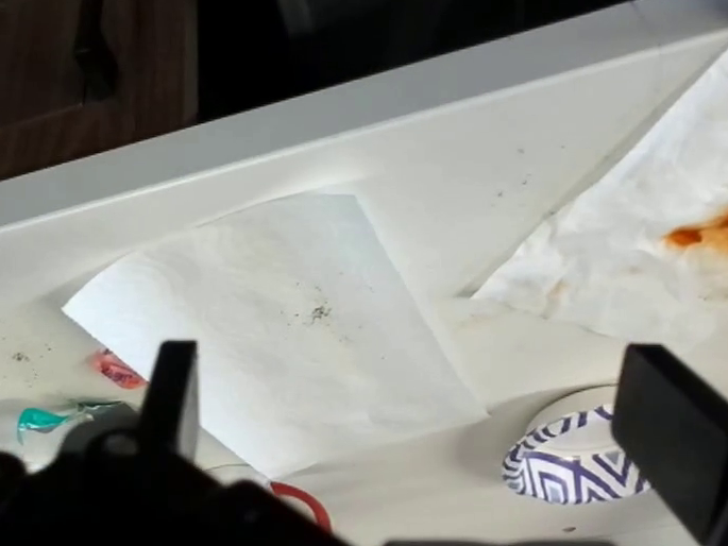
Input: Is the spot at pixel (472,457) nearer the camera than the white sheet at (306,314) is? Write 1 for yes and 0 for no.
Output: 0
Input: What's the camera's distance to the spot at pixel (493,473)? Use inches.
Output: It's 26.4 in away.
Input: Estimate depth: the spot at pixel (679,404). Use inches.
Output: 5.7 in.
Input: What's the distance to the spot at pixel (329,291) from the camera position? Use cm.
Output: About 45.4 cm.
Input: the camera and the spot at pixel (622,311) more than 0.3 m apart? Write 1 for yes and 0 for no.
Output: 1
